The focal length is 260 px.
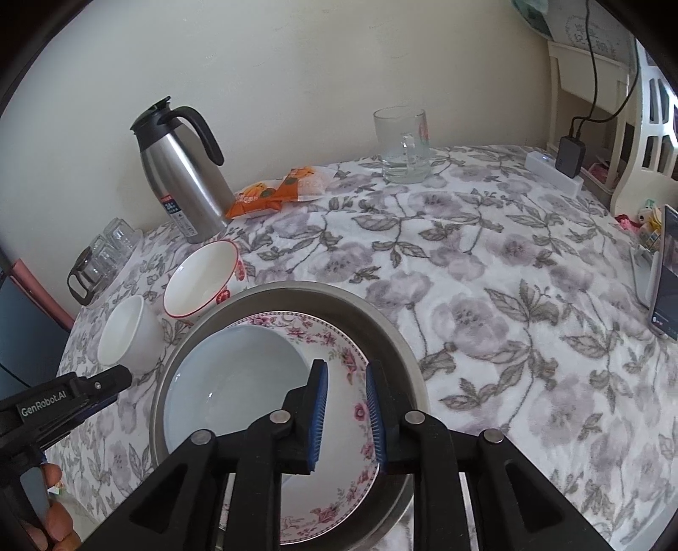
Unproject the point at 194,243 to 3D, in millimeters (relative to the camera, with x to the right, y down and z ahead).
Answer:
(-281, -106, 427)

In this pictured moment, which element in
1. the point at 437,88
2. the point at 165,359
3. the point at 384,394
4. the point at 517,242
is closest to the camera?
the point at 384,394

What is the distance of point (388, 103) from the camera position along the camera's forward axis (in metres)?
0.400

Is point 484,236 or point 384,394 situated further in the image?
point 484,236

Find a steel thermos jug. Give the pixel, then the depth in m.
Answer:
(182,170), 0.328 m

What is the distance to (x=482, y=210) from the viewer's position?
30.2cm

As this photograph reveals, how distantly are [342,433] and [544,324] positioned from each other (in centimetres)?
20.9

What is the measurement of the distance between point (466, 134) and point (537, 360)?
0.490m

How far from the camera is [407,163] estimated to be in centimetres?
34.5

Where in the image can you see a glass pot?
(102, 259)

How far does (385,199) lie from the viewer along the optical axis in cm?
35.1

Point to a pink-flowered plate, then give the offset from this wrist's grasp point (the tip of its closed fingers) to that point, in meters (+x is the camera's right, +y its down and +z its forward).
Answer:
(339, 343), offset (-0.004, -0.004, 0.055)

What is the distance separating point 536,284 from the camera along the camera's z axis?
0.221 meters

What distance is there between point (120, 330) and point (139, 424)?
0.152m

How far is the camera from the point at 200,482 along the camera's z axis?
0.047m

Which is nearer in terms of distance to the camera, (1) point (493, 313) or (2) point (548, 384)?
(2) point (548, 384)

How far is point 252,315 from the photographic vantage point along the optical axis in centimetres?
21.2

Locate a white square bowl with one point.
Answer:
[127, 335]

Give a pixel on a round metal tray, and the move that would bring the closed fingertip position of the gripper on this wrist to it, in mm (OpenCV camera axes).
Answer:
[394, 339], offset (32, -10, 39)

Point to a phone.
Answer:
[665, 276]

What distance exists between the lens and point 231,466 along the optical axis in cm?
6.3

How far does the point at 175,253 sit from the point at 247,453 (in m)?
0.499

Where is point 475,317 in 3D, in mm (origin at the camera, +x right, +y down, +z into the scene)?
(125, 18, 224)
